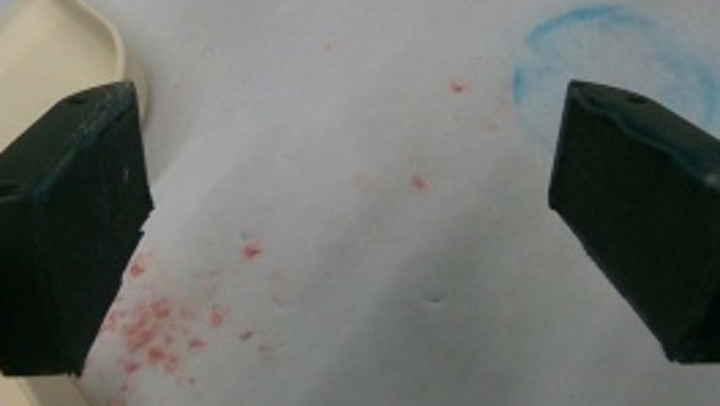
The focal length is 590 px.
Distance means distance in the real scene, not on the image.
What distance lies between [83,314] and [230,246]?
0.074 meters

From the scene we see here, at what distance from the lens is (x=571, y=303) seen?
0.132 m

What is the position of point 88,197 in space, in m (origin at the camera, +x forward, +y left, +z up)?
(0.083, 0.039, 0.001)

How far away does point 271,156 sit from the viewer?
0.537 feet

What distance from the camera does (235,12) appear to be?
0.624ft

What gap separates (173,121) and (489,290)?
0.344 feet

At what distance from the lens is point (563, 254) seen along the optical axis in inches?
5.37

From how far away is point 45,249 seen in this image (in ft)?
0.235

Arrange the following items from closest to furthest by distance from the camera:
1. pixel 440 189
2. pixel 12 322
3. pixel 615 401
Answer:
pixel 12 322 < pixel 615 401 < pixel 440 189

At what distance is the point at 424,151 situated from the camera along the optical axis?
0.505 feet

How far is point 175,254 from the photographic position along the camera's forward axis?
0.158 m

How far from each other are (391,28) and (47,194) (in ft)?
0.403

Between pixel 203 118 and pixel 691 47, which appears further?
pixel 203 118

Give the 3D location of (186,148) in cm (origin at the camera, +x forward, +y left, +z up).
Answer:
(17.1, 5.1, 1.6)

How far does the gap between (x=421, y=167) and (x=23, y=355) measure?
0.101 metres

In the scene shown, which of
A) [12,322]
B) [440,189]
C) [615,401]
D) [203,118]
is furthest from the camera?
[203,118]

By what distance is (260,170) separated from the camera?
16.3cm

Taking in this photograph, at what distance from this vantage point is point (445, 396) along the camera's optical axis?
0.425 ft

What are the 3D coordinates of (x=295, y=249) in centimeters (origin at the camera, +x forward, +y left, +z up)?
(15.1, 1.6, -1.1)

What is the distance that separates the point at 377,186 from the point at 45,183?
0.092 metres

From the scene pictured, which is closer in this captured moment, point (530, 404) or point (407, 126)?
point (530, 404)

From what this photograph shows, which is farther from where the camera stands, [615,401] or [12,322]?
[615,401]
